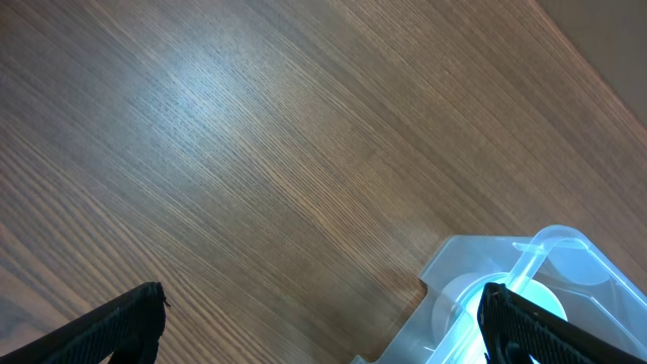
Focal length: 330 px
Input: Left of the end effector or right of it, where's the container located at (584, 277)? Tell me briefly.
Output: Right.
Input: How far must the end effector move forward until its tips are level with the container located at (584, 277)? A rough figure will do. Tell me briefly.
Output: Still 13 centimetres.
